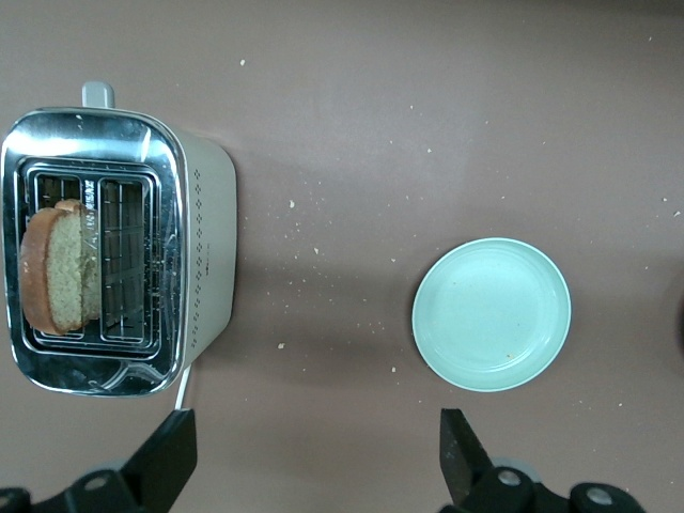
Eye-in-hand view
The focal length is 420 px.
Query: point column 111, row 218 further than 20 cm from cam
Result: yes
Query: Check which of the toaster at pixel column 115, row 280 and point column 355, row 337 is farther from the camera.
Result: point column 355, row 337
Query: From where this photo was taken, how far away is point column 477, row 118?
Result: 50.0 cm
